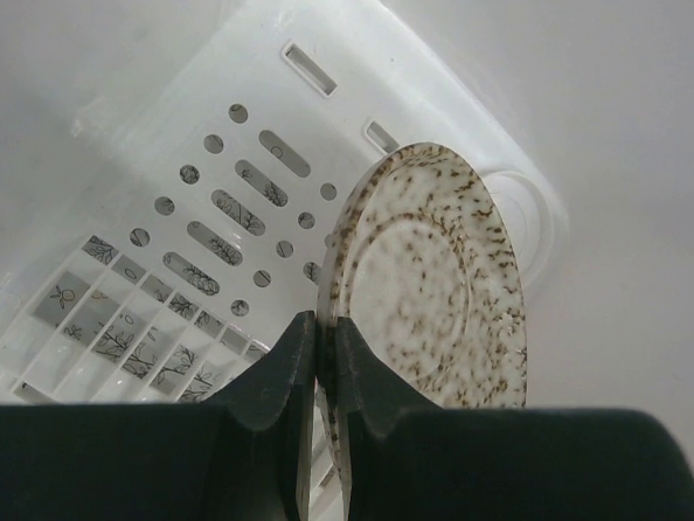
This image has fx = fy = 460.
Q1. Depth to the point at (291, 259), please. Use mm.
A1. approx. 229mm

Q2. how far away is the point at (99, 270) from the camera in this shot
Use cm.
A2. approx. 19.8cm

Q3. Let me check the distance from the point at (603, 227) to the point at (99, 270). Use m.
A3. approx. 0.267m

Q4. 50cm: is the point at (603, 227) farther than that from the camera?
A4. no

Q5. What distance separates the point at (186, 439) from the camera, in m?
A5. approx. 0.033m

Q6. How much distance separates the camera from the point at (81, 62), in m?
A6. approx. 0.187m

